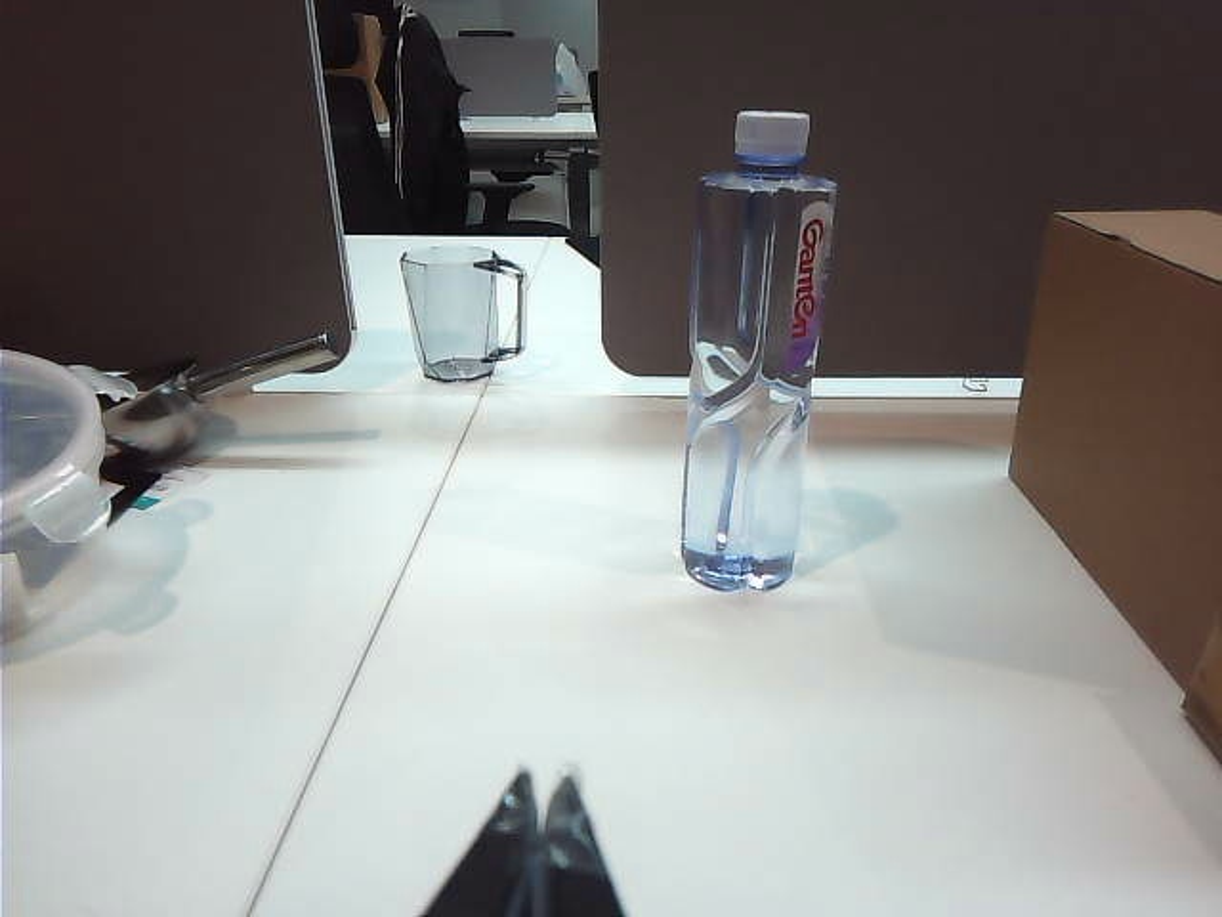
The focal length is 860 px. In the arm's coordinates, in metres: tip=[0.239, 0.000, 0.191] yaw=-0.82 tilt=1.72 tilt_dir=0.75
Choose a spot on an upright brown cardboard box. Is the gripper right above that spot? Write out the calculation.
Upright brown cardboard box: pixel (1125, 419)
Spot straight below the gripper: below the image
Gap right in the image ≈ 0.251 m
Gap up in the image ≈ 0.338 m
Image right, in the arm's axes = (cos(yaw), sin(yaw)) = (cos(-0.82), sin(-0.82)) = (0.682, -0.731)
Image up, in the arm's axes = (-sin(yaw), cos(yaw)) = (0.731, 0.682)
Move = gap right * image right + gap up * image up = 0.251 * (0.682, -0.731) + 0.338 * (0.731, 0.682) = (0.418, 0.047) m
Goal = tip + move = (0.239, 0.000) + (0.418, 0.047) = (0.657, 0.047) m
Length of the move = sqrt(0.418^2 + 0.047^2) = 0.421 m
Lined up (within 0.02 m)? 0.421 >= 0.02, so no
